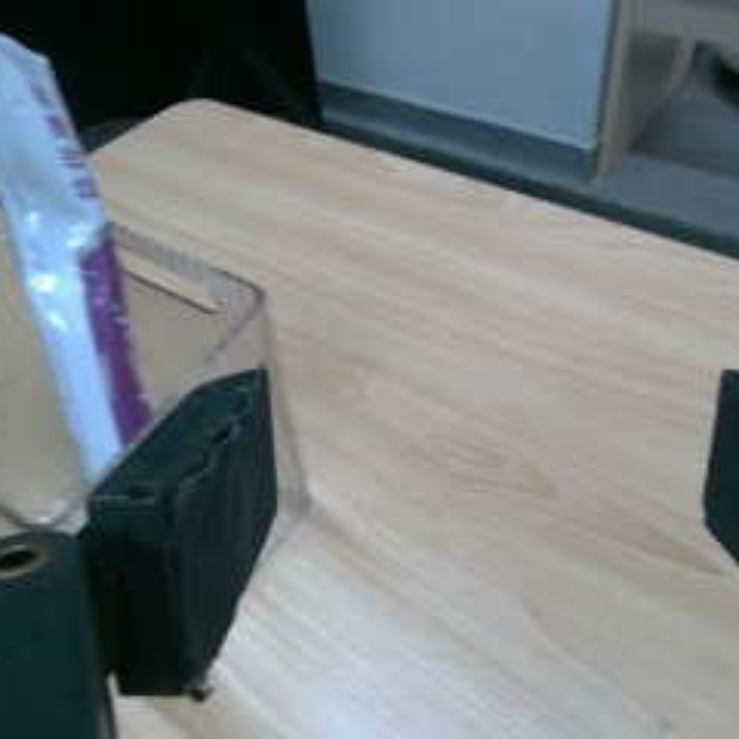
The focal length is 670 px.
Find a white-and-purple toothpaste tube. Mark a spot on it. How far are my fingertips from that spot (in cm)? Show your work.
Where the fingertips would meet: pixel (489, 408), depth ≈ 11.2 cm
White-and-purple toothpaste tube: pixel (50, 201), depth ≈ 21.7 cm
Ahead = object depth − fingertip depth = 21.7 − 11.2 = 10.5 cm
Right of the fingertips ≈ -13.5 cm
Down from the fingertips ≈ -6.1 cm
Straight-line distance = √(ahead² + right² + down²) = √(10.5² + (-13.5)² + (-6.1)²) = 18.2 cm
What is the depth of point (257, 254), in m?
0.406
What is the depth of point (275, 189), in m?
0.449
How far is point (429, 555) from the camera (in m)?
0.269
